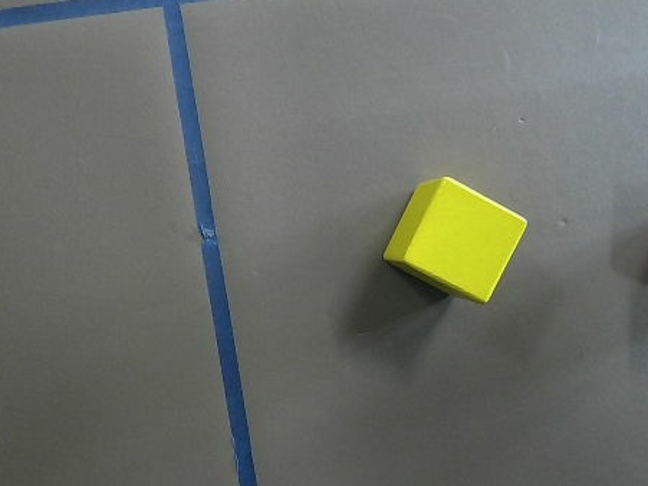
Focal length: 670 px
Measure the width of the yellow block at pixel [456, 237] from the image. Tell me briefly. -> Maybe 59 millimeters.
